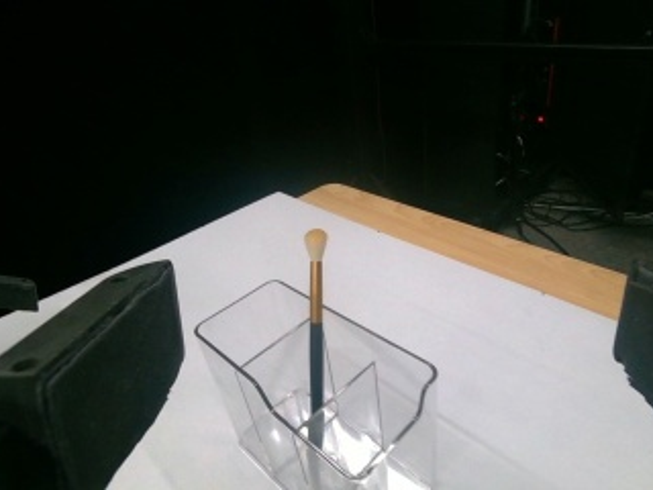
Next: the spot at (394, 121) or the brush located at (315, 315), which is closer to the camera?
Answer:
It's the brush located at (315, 315).
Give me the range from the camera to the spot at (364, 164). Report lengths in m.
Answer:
I'd say 1.546 m.
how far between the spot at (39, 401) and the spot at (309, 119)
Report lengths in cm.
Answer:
Looks like 146.7 cm.
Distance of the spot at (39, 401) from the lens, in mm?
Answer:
Roughly 55 mm from the viewpoint.
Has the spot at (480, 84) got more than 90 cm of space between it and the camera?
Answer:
Yes.
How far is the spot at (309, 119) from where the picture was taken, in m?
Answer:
I'd say 1.458 m.
